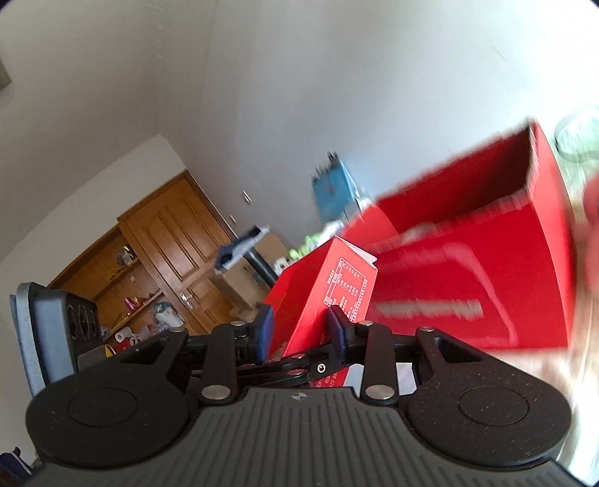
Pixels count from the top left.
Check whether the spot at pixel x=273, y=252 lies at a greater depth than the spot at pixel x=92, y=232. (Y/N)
N.
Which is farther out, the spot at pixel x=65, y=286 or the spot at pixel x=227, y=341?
The spot at pixel x=65, y=286.
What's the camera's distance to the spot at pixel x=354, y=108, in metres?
0.8 metres.
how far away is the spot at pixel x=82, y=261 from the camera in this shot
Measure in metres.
2.0 metres.
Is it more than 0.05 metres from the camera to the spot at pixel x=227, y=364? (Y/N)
Y.
